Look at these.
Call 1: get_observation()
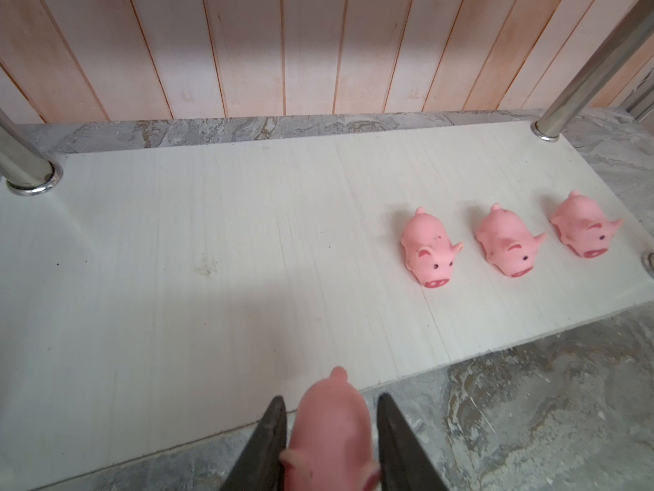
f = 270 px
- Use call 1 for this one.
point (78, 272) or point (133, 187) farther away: point (133, 187)
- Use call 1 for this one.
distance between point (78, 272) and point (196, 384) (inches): 3.9
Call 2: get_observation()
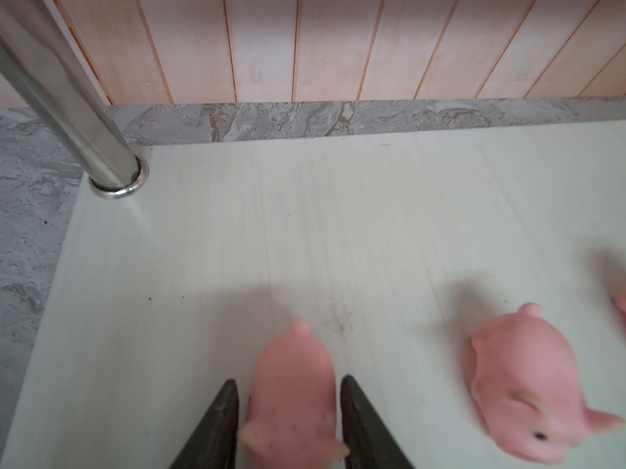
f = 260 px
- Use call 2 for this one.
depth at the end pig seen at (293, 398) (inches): 3.2
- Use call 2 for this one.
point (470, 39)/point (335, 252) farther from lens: point (470, 39)
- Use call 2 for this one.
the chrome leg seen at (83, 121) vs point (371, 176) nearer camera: chrome leg seen at (83, 121)
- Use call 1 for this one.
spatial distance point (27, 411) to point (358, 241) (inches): 7.6
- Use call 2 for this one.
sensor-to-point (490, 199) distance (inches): 6.3
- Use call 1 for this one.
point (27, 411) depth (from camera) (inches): 5.2
